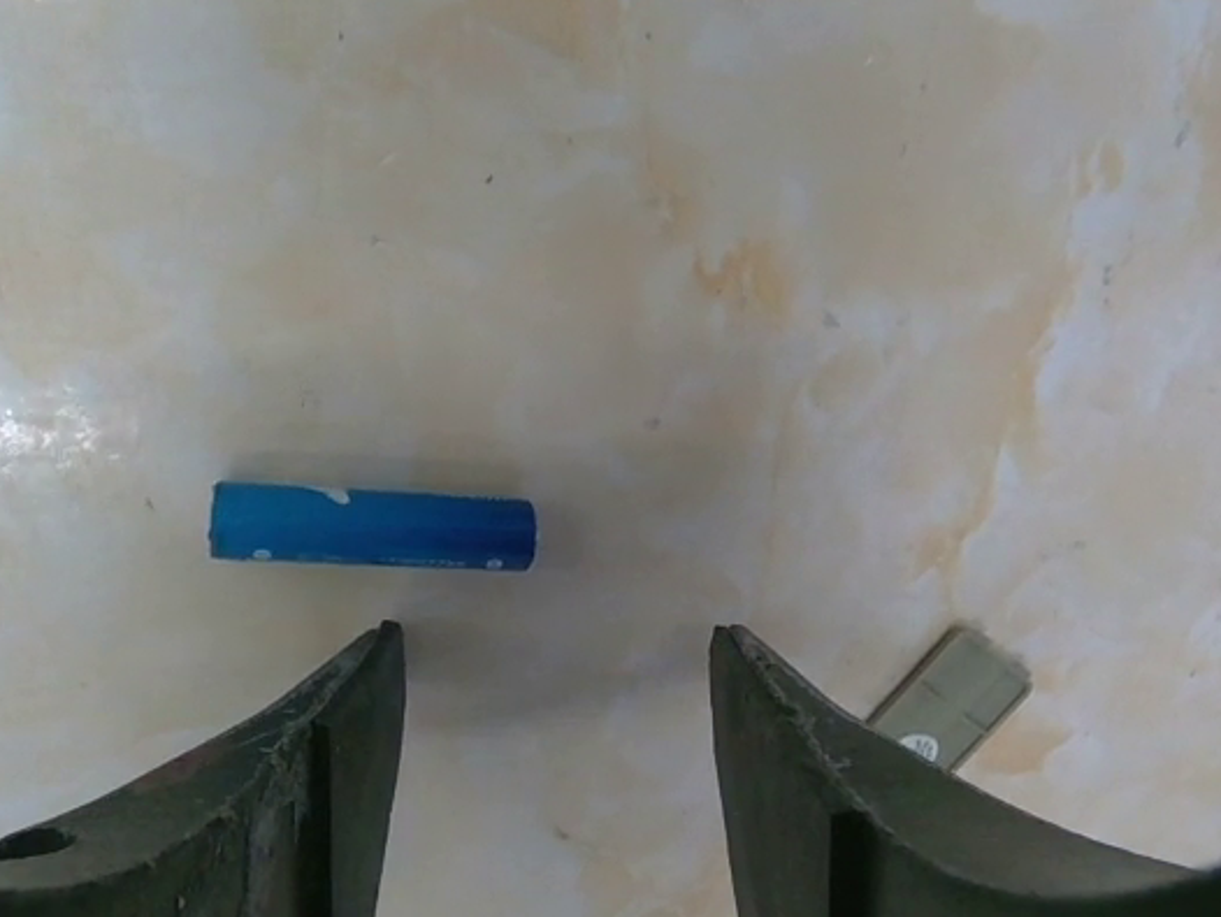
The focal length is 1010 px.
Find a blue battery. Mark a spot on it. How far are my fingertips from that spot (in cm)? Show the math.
Where the fingertips would meet: at (553, 654), depth ~ 14.9 cm
Blue battery: at (275, 521), depth ~ 13.5 cm
Forward = object depth - fingertip depth = 13.5 - 14.9 = -1.4 cm
Right of the fingertips ~ -3.7 cm
Down from the fingertips ~ -2.0 cm
Distance = sqrt(forward**2 + right**2 + down**2) = sqrt((-1.4)**2 + (-3.7)**2 + (-2.0)**2) = 4.4 cm
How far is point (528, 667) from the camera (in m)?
0.159
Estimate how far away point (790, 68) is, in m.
0.131
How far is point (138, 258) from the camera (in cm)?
12.1
